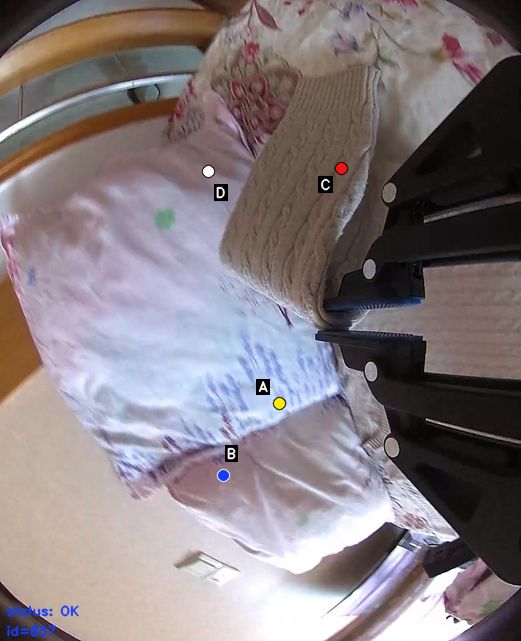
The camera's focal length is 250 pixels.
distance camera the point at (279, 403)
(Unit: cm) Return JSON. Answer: {"estimate_cm": 28.0}
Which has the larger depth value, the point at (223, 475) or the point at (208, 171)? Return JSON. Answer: {"estimate": "point at (223, 475)"}
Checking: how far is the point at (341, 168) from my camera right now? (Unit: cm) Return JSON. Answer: {"estimate_cm": 9.6}
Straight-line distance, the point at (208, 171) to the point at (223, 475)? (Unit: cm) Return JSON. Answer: {"estimate_cm": 38.2}
